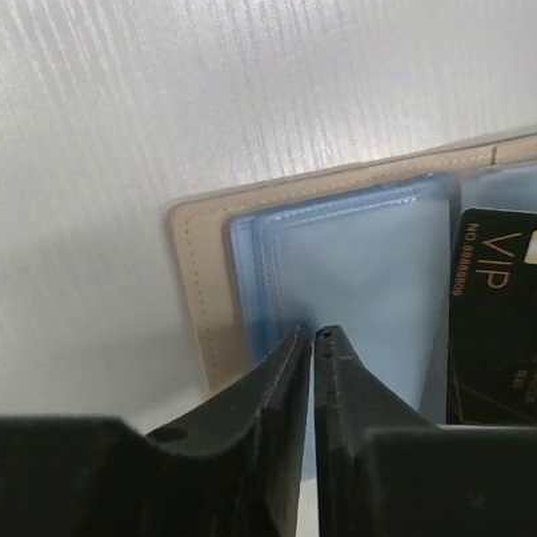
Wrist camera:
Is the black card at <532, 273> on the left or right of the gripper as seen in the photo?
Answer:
right
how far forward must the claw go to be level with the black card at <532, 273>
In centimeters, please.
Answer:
2
